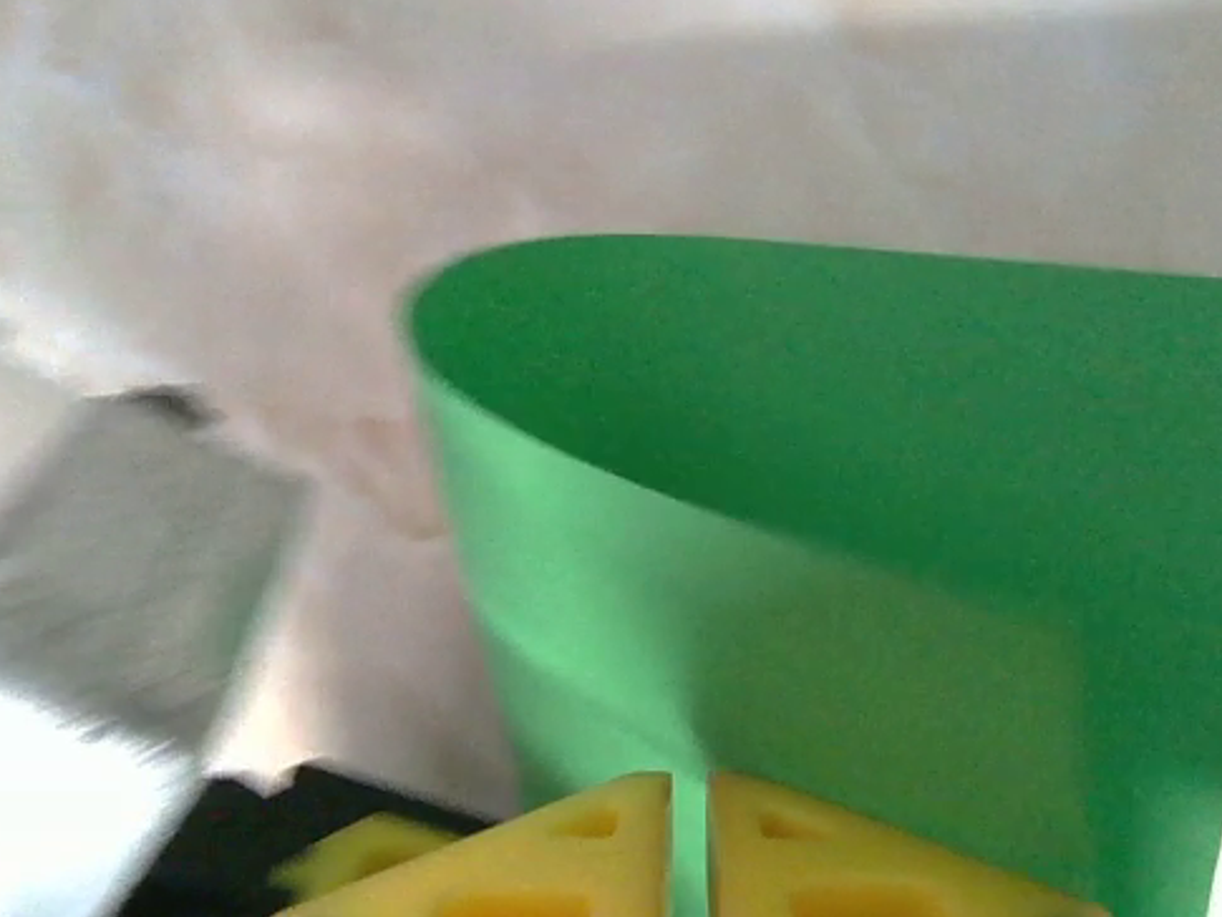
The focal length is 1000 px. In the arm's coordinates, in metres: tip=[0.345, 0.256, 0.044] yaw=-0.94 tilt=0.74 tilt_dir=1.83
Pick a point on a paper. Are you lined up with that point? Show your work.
Paper: pixel (888, 489)
Where the gripper would land if lowered straight down: (881, 693)
Offset right in the picture ≈ 0.006 m
Offset up in the picture ≈ 0.028 m
Picture right, in the arm's axes = (cos(yaw), sin(yaw)) = (cos(-0.94), sin(-0.94)) = (0.590, -0.808)
Picture up, in the arm's axes = (-sin(yaw), cos(yaw)) = (0.808, 0.590)
Move = offset right × picture right + offset up × picture up = 0.006 × (0.590, -0.808) + 0.028 × (0.808, 0.590) = (0.026, 0.012) m
Target = tip + move = (0.345, 0.256) + (0.026, 0.012) = (0.371, 0.268) m
Distance to move = √(0.026² + 0.012²) = 0.029 m
Lined up (within 0.02 m)? 0.029 ≥ 0.02, so no
